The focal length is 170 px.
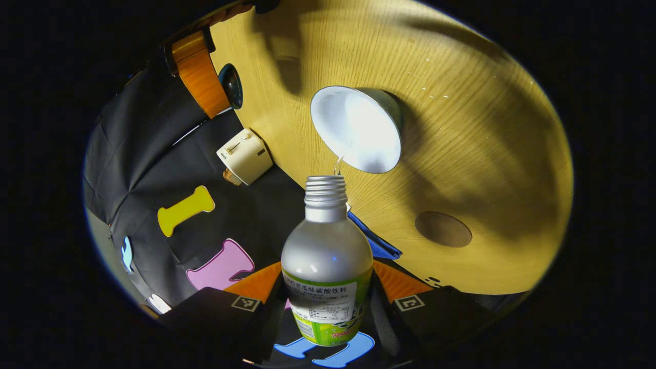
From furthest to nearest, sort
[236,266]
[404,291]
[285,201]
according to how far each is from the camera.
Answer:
[285,201] > [236,266] > [404,291]

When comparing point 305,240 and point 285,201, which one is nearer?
point 305,240

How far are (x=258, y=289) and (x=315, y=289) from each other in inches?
1.58

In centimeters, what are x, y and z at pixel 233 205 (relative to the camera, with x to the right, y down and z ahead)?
(-33.7, 7.3, 52.2)

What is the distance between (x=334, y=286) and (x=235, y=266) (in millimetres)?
489

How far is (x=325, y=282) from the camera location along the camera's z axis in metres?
0.08

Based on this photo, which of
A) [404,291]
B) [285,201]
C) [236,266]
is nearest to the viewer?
[404,291]

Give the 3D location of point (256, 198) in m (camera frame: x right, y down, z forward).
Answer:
(-0.261, 0.046, 0.565)

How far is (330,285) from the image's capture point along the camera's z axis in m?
0.08

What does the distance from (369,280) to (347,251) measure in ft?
0.12

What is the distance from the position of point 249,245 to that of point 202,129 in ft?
1.87

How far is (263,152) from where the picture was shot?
0.54 metres

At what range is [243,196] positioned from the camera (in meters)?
0.55

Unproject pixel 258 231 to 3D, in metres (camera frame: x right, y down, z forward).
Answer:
(-0.241, 0.175, 0.521)

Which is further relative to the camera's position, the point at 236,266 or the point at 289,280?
the point at 236,266

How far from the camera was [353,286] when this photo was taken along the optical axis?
3.23 inches

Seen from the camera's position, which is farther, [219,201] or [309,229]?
[219,201]

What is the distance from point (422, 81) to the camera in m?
0.07

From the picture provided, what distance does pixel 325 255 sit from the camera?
84 millimetres

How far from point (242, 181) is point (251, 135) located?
19.3cm

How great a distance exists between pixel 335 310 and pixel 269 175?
59.5cm

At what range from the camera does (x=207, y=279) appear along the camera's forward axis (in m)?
0.35

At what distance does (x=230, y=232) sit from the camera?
47.5 cm
